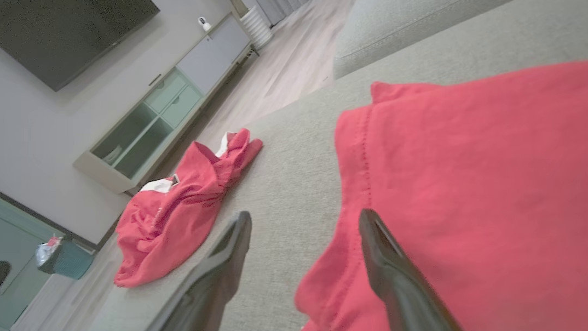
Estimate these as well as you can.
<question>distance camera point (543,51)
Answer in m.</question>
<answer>0.160 metres, roughly.</answer>
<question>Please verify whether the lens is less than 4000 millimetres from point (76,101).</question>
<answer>yes</answer>
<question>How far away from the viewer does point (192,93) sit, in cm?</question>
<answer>Point (192,93) sits about 240.2 centimetres away.</answer>
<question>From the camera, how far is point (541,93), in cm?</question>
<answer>9.1 centimetres, roughly.</answer>
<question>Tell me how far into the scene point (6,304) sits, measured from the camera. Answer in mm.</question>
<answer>It's roughly 1740 millimetres from the lens.</answer>
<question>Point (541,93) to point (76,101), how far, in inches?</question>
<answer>Around 102.7 inches, point to point.</answer>
